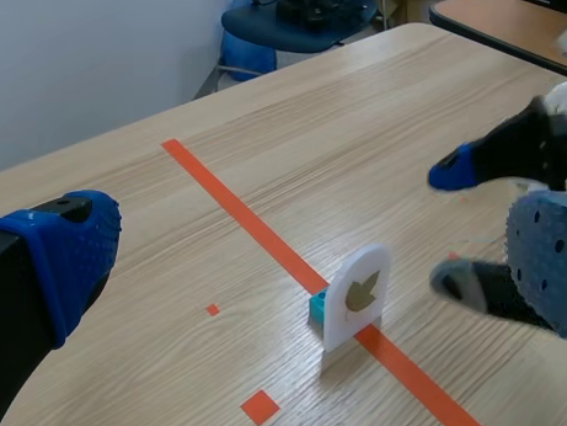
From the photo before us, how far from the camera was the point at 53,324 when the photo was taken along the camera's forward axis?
3.80 inches

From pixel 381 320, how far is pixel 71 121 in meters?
0.997

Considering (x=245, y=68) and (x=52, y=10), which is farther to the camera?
(x=245, y=68)

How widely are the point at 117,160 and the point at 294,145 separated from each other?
20.3 centimetres

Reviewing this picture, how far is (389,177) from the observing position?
0.524 m

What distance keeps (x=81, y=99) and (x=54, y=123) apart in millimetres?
115

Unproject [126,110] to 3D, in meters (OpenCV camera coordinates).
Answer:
(-0.459, -0.300, 1.390)

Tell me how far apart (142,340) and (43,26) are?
866 millimetres

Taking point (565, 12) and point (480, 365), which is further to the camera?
point (565, 12)

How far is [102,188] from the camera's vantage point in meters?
0.505

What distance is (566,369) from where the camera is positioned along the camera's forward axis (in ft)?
1.191

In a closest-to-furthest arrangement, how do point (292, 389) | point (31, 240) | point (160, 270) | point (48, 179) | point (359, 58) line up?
point (31, 240) < point (292, 389) < point (160, 270) < point (48, 179) < point (359, 58)

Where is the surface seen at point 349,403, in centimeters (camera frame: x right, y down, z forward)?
(4.6, 13.3, 34.3)

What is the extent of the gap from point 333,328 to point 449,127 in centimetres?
35.0

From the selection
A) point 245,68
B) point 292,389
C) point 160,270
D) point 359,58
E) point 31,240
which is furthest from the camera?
point 245,68

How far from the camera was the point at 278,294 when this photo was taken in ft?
1.347

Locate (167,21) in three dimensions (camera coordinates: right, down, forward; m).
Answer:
(-0.375, -0.622, 1.536)

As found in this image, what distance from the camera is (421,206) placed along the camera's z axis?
1.613ft

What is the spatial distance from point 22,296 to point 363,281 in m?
0.281

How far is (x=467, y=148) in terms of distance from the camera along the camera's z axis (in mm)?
317

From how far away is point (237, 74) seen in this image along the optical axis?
2193 millimetres

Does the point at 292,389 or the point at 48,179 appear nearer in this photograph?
the point at 292,389

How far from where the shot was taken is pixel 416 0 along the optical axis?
243.6cm
